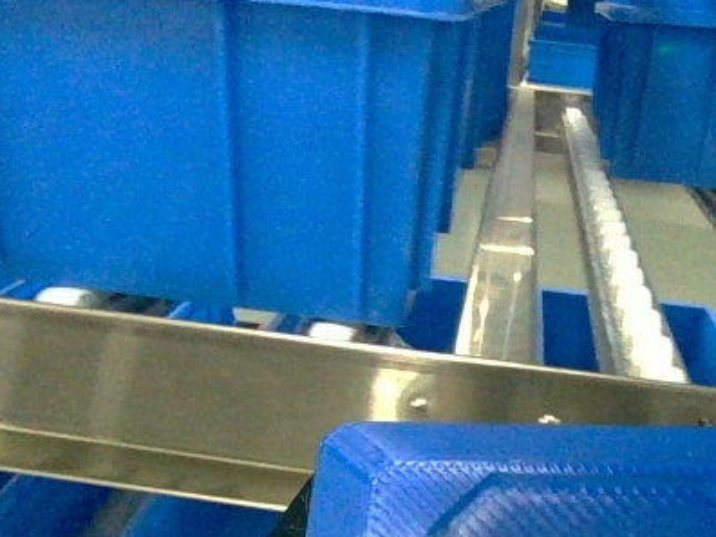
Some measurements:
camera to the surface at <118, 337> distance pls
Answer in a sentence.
I'd estimate 35.1 centimetres.

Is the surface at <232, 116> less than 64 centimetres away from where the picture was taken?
yes

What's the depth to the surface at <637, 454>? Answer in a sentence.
That's 6.4 centimetres.

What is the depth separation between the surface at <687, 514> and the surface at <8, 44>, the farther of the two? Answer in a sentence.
It's 31.3 centimetres farther away.

